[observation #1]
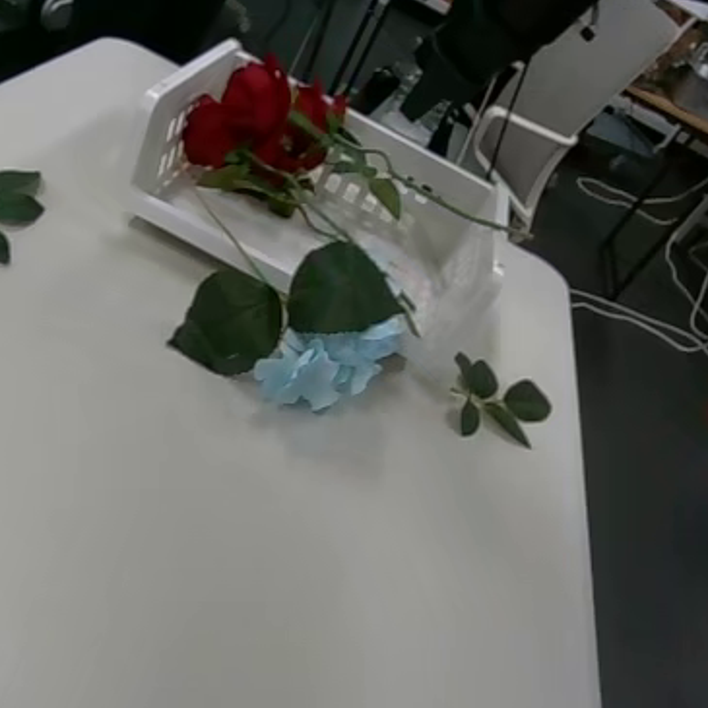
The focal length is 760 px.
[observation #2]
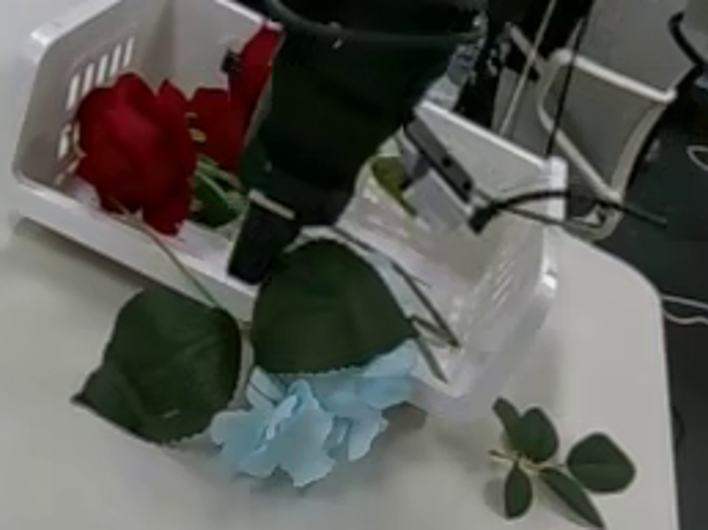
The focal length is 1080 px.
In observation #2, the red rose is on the left.
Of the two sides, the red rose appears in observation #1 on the left.
